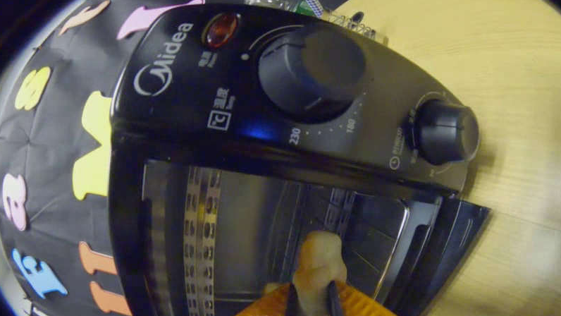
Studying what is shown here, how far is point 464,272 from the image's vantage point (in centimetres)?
11.3

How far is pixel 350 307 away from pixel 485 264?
0.401ft

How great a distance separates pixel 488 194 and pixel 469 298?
0.324ft

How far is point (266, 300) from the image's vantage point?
10.0 cm

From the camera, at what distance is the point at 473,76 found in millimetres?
133

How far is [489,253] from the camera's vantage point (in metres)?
0.099

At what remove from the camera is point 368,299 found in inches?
3.58

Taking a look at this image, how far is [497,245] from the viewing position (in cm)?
9.5

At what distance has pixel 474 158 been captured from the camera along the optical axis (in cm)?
13.5

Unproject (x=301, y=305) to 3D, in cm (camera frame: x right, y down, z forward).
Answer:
(1.0, 9.3, 10.1)

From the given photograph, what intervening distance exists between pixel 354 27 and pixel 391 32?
53 mm

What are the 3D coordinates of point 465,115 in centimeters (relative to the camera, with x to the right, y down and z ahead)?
(9.0, -3.0, 8.4)

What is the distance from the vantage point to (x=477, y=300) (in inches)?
3.46

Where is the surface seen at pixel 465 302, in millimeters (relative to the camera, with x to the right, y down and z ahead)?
(148, 124, 97)

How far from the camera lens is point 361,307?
3.27 inches
